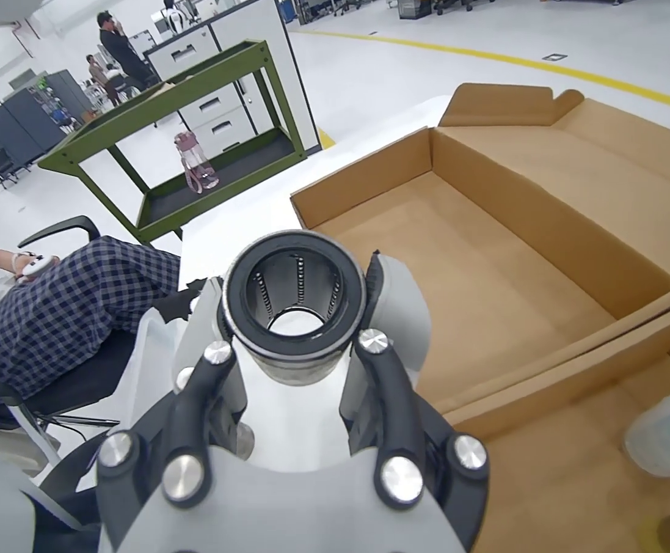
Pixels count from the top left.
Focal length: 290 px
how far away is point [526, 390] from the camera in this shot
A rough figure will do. 18 cm
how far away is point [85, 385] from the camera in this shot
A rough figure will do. 55 cm
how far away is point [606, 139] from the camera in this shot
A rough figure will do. 39 cm
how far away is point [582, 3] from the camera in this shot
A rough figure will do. 247 cm
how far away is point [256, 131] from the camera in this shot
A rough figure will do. 188 cm
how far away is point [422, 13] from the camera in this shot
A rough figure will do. 350 cm
